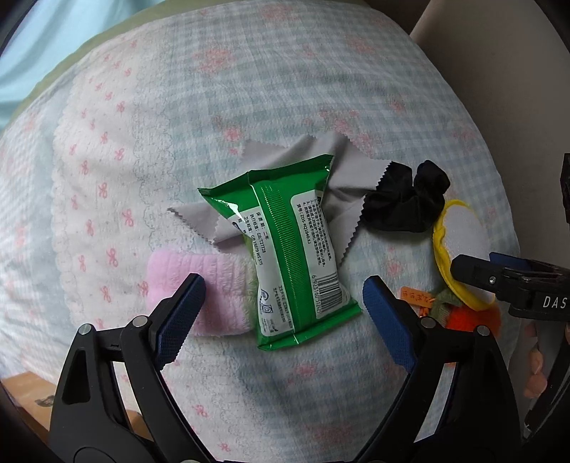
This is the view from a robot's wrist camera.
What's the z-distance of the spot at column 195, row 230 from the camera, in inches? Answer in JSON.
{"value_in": 5.9}

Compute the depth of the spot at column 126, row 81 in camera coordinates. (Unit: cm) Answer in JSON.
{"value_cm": 16.1}

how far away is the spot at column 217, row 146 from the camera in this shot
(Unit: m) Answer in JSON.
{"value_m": 0.159}

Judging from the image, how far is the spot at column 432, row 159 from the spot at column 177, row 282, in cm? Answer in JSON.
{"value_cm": 23.4}

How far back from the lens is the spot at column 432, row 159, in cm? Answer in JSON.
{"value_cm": 17.5}

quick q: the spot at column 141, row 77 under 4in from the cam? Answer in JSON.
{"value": false}

